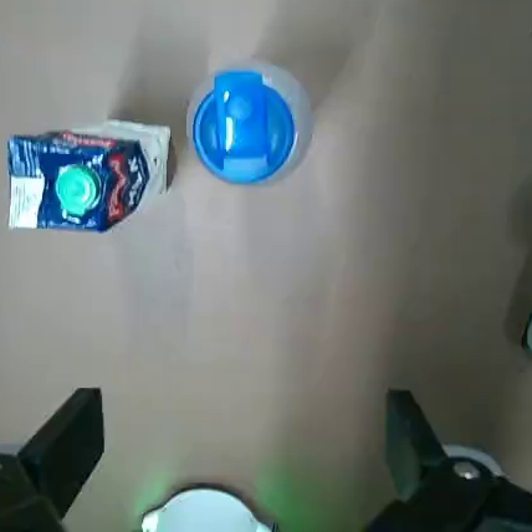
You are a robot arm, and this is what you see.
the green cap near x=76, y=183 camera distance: 361 millimetres
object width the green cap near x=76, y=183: 34 millimetres
